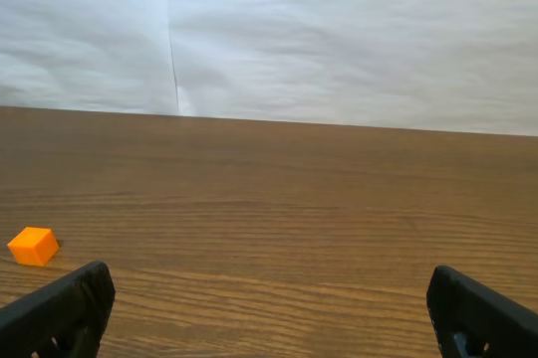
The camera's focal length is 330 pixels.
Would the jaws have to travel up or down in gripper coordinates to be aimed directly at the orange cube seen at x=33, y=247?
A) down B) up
A
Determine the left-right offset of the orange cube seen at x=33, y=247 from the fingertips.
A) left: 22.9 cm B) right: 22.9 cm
A
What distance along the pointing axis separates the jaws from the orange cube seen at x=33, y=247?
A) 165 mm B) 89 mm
A
